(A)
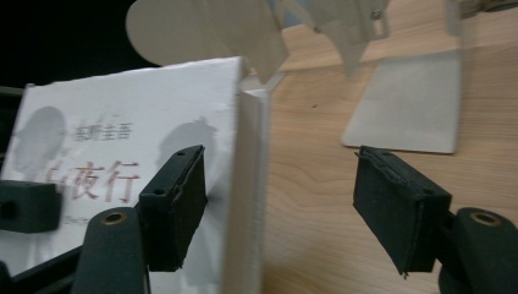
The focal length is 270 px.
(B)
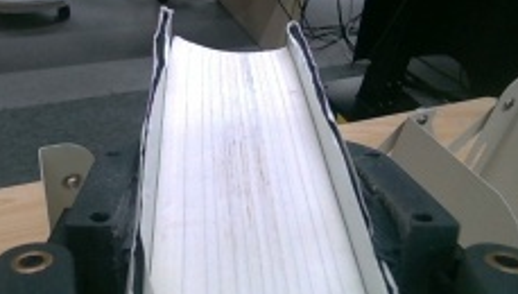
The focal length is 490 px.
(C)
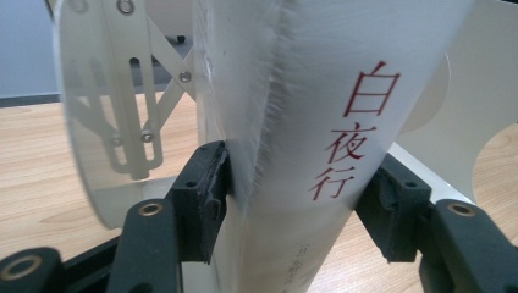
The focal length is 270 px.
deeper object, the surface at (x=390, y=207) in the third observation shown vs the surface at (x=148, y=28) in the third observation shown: the surface at (x=148, y=28) in the third observation shown
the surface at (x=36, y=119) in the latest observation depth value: 29.5 cm
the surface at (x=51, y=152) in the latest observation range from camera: 26.1 cm
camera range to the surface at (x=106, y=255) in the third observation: 6.3 cm
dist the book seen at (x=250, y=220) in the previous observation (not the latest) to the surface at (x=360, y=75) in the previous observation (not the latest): 195.4 cm
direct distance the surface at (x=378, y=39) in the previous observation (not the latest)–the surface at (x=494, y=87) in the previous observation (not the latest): 37.3 cm
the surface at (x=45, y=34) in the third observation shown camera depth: 113.2 cm
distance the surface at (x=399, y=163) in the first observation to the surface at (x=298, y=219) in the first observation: 13.1 cm
